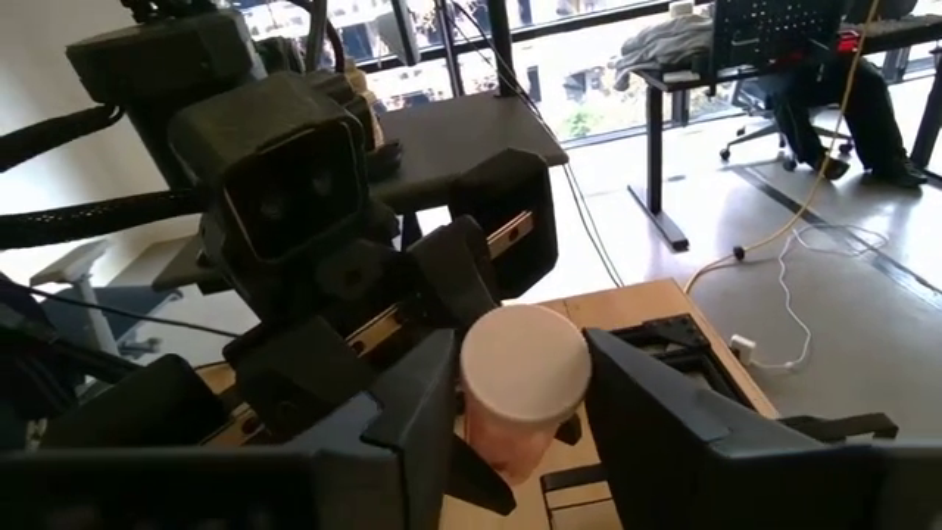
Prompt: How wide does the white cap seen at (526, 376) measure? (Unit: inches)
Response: 1.0in

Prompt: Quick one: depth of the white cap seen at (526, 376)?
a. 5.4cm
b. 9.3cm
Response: b

